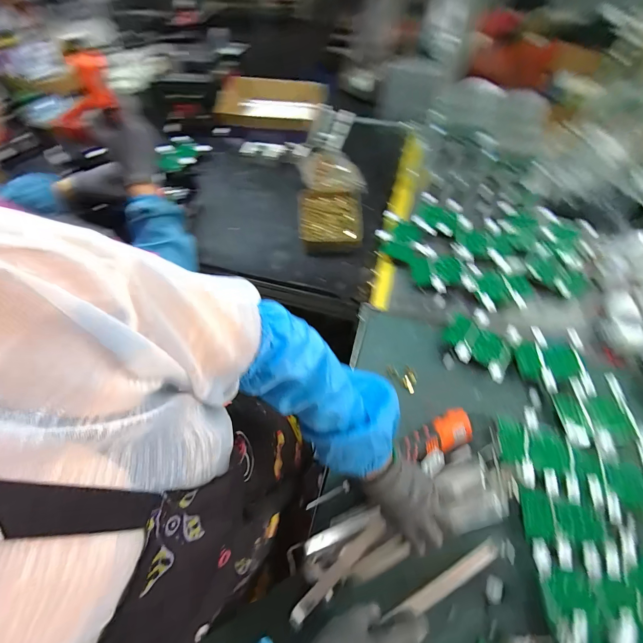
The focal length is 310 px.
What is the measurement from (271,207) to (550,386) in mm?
742

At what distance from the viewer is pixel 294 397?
32.3 centimetres

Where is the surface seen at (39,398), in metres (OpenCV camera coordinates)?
(-0.132, 0.036, 0.145)

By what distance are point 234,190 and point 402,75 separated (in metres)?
0.674

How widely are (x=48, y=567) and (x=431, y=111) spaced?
1.049m

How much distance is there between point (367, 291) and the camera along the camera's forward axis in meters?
0.695

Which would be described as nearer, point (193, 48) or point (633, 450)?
point (633, 450)

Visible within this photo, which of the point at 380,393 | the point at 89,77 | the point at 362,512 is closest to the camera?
the point at 380,393

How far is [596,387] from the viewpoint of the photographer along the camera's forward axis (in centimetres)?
54.4

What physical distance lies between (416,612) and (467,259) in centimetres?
62.5

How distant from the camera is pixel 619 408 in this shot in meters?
0.523

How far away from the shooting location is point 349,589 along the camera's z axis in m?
0.447

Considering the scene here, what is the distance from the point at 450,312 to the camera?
65.2 cm

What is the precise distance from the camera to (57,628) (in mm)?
137

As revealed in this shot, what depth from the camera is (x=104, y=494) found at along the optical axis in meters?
0.159

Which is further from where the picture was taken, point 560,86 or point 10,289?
point 560,86

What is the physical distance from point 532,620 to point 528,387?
13.00 inches

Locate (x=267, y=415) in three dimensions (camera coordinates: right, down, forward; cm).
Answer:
(-9.1, 15.9, 52.0)

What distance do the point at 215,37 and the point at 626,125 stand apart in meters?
1.113

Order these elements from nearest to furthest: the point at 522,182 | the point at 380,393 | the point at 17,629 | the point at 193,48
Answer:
the point at 17,629 < the point at 380,393 < the point at 522,182 < the point at 193,48

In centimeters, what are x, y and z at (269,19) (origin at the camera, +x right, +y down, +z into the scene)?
(-21.4, -124.2, 127.4)

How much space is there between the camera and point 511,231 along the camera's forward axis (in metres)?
0.721

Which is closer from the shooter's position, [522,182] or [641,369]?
[641,369]
